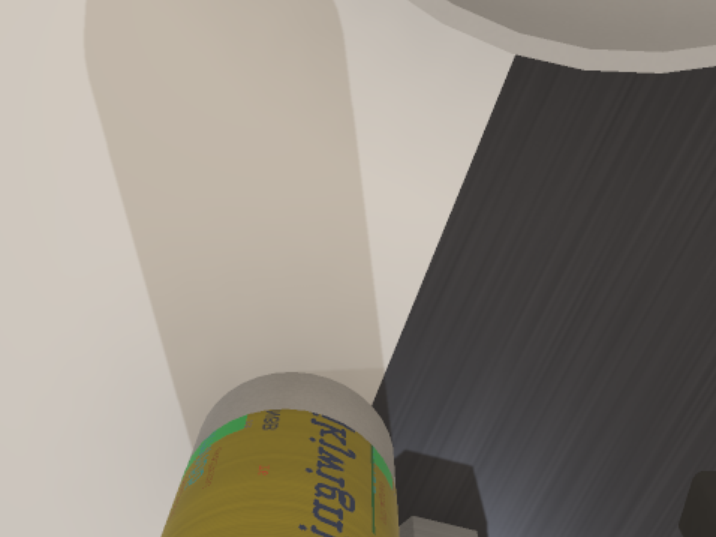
The surface at (x=599, y=348) and the surface at (x=508, y=80): distance? About 5.8 centimetres
Depth of the surface at (x=481, y=216) from the viewer? About 15.1 centimetres
For this image, determine the depth of the surface at (x=599, y=348). About 16.0 centimetres
Please tell me the depth of the surface at (x=210, y=248) as seen from the camera. About 15.3 centimetres
Which object lies further away from the lens, the surface at (x=653, y=443) or the surface at (x=508, y=80)? The surface at (x=653, y=443)
How far does the surface at (x=375, y=15) lie from the point of view of this shot? About 13.8 centimetres
Depth estimate for the surface at (x=54, y=36), please. About 13.9 centimetres
